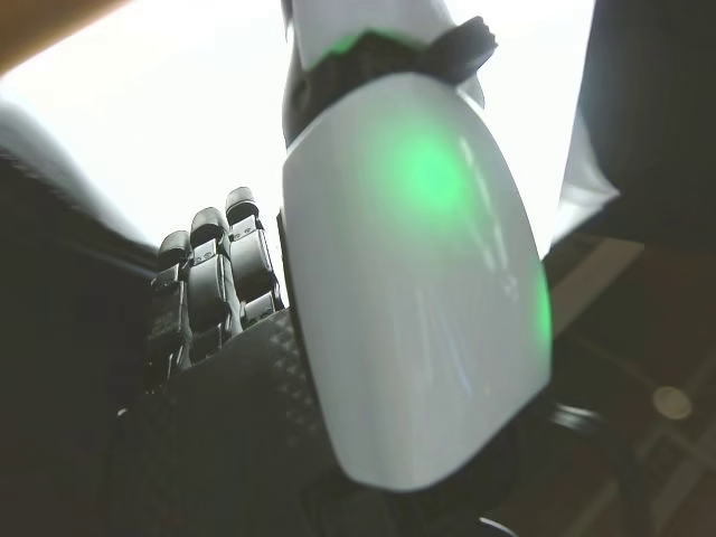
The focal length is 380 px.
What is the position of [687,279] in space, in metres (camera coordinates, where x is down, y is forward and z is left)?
(-0.117, 1.858, -1.627)

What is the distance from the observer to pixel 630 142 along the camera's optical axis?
0.56m

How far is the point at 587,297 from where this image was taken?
76.85 inches

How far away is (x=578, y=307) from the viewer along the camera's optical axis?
1.96 meters

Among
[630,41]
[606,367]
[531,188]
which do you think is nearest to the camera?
[630,41]

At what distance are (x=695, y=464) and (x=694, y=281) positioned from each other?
896mm

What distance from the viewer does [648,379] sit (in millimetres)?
1756

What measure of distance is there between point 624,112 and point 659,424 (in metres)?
1.73

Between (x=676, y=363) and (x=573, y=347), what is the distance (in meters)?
0.46

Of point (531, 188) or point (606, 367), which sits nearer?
point (531, 188)

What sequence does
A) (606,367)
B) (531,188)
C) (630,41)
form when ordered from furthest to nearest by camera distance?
(606,367) → (531,188) → (630,41)

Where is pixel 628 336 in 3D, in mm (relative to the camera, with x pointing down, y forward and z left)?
(175, 1847, -1301)

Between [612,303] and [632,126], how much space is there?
1.66 m

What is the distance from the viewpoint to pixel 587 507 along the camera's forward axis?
5.510 ft

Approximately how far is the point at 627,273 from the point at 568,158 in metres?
1.72

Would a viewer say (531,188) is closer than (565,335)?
Yes

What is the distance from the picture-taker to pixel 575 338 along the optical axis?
76.02 inches

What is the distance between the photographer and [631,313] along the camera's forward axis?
187.2cm

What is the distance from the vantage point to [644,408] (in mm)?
1721

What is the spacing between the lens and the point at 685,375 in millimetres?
1715

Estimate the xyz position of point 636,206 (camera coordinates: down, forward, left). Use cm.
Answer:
(-17.8, 67.5, -49.2)

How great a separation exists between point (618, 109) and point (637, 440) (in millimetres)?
1737
